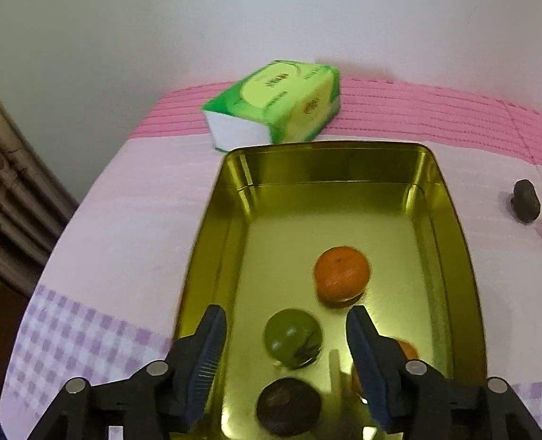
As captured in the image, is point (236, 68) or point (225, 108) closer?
point (225, 108)

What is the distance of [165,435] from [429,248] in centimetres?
22.1

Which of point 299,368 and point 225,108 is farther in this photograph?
point 225,108

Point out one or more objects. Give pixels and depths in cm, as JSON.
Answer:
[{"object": "tin", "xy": [460, 242], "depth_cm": 15.9}]

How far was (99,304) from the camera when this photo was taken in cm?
23.3

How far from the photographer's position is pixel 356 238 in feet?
0.744

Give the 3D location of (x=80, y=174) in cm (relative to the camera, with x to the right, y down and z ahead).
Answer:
(-62.5, -15.6, 80.0)

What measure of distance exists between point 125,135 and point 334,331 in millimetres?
646

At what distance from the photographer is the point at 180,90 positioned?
1.568 feet

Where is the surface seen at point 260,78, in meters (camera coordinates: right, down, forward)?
(-0.013, -0.157, 0.297)

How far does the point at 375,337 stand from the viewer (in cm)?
8.7

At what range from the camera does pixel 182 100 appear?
1.469ft

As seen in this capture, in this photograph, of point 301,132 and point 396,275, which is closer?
point 396,275

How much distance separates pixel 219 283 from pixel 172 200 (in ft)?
0.401

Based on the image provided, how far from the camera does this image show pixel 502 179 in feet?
0.773

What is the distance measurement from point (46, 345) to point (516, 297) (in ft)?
1.437

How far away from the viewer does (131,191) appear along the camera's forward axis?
12.69 inches

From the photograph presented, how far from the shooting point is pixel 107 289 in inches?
9.52
